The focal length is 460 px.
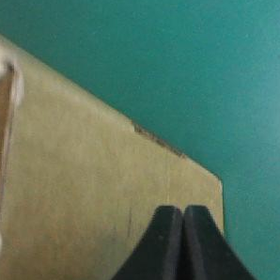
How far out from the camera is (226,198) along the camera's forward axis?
26.0 centimetres

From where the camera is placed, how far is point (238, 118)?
26.1 cm

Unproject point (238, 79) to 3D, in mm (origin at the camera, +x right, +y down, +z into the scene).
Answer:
(57, -35, 264)

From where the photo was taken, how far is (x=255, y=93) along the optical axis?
10.15 inches

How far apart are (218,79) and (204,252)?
0.188 metres

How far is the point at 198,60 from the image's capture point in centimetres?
27.6

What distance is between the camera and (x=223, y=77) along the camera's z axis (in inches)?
10.56

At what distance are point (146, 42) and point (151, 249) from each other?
0.217 meters

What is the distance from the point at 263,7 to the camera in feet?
0.855

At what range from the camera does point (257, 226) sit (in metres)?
0.250

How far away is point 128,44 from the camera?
0.988 feet

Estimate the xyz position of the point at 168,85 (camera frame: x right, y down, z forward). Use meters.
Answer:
(0.018, -0.034, 0.285)

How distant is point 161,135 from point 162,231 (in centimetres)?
18.3

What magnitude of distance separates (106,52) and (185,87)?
64 millimetres

